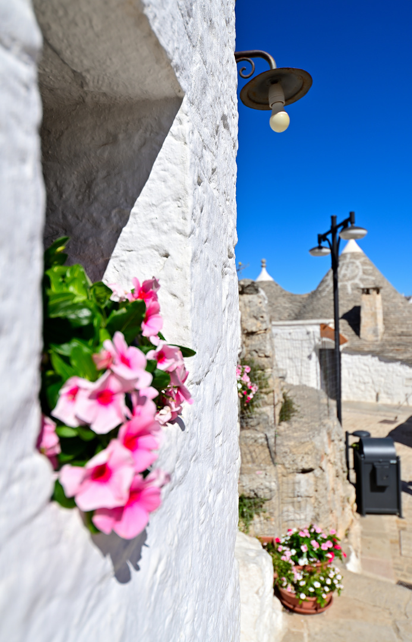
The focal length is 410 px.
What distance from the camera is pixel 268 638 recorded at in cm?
303

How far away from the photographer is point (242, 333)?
206 inches

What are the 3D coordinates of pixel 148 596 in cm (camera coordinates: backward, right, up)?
(-90, -13, -61)

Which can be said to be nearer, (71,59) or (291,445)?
(71,59)

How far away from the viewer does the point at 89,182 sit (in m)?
1.30

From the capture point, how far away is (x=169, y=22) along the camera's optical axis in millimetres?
1054

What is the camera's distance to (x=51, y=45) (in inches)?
37.7

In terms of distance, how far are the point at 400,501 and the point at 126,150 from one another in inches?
266

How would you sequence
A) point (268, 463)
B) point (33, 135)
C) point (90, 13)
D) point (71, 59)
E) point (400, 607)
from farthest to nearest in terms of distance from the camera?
point (268, 463) → point (400, 607) → point (71, 59) → point (90, 13) → point (33, 135)

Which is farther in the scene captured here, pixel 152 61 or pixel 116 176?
pixel 116 176

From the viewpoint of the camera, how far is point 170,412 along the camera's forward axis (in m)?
1.10

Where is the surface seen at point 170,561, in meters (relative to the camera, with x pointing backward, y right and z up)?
(-1.05, -0.09, -0.62)

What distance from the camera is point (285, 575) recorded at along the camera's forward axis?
4012 mm

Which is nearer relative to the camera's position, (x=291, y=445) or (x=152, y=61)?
(x=152, y=61)

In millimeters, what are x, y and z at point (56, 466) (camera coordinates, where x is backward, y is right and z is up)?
(-645, -237, -231)

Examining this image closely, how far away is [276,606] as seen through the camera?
145 inches

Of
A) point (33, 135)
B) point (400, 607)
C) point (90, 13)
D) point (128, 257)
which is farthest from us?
point (400, 607)

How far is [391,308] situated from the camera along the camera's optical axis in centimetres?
1892

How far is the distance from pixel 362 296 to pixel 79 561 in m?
18.8

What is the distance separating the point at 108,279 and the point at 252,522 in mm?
4073

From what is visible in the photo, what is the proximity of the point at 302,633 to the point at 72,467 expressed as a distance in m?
3.80

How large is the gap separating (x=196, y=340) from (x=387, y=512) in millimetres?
6423

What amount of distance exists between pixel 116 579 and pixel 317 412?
5.75 m
